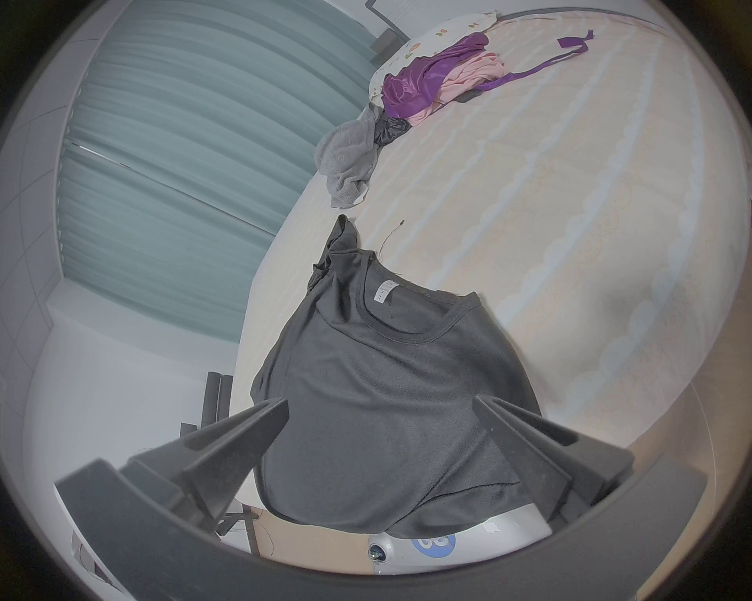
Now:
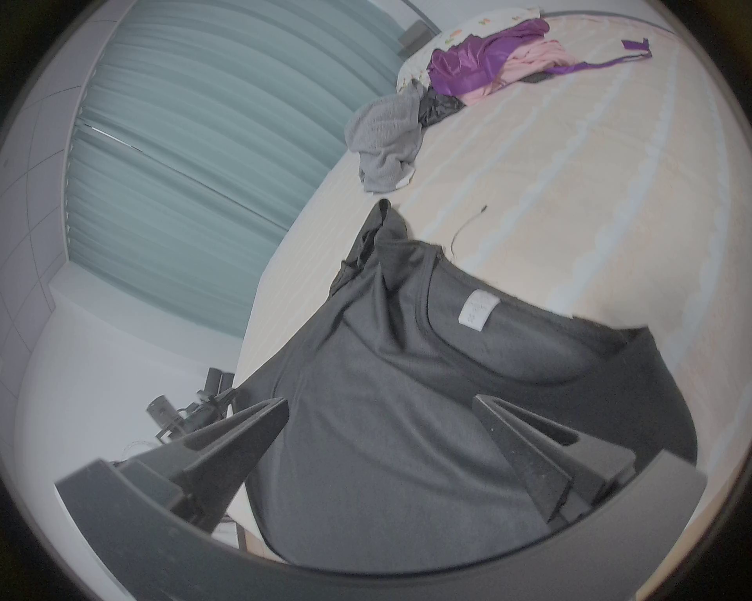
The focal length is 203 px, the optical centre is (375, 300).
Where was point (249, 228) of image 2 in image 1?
[238, 236]
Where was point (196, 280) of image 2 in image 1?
[190, 289]
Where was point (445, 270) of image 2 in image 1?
[374, 268]
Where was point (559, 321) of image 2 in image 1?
[429, 294]
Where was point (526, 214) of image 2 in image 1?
[425, 225]
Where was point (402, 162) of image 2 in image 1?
[359, 182]
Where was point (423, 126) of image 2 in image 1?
[379, 146]
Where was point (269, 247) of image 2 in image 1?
[258, 252]
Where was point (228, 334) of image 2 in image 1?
[223, 339]
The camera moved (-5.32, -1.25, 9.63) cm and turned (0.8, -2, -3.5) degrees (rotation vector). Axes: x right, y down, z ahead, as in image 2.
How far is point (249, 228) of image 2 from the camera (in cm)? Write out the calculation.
Same point in image 1: (238, 236)
Lens distortion: too large to triangulate
Depth ≈ 140.5 cm
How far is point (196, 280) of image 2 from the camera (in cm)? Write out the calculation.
Same point in image 1: (190, 289)
Lens distortion: too large to triangulate
Depth ≈ 157.0 cm
